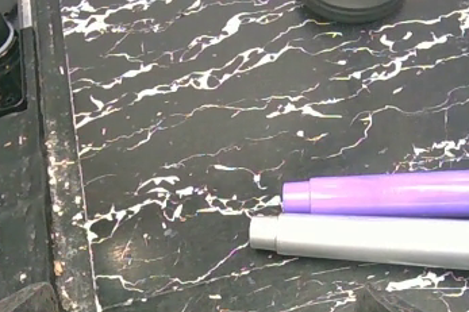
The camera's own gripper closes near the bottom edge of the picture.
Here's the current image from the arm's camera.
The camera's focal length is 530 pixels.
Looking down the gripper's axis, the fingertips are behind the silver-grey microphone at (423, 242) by 5.6 inches.
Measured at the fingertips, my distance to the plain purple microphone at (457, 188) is 11.4 inches.
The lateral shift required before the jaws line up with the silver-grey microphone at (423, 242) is 5.8 inches right.
